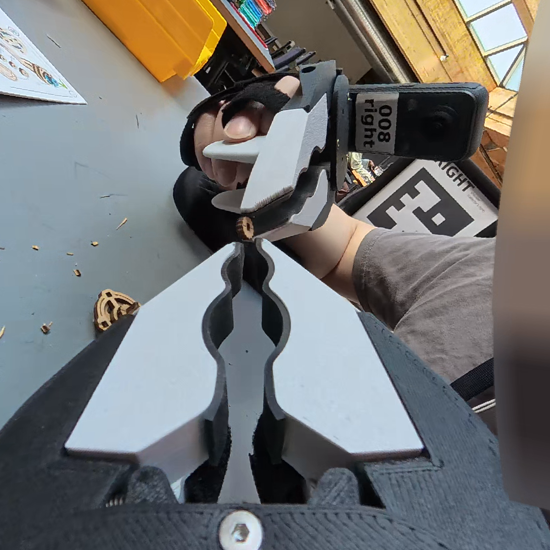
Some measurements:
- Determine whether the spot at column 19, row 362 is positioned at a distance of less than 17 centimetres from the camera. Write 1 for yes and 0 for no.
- 1
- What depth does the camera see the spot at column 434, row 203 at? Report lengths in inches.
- 31.5 inches
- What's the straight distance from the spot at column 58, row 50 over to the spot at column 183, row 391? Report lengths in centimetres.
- 36.3 centimetres
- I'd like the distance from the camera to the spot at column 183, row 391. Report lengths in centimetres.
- 7.4 centimetres
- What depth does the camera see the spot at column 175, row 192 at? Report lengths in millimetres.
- 319 millimetres
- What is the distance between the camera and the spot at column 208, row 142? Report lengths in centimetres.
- 24.0 centimetres
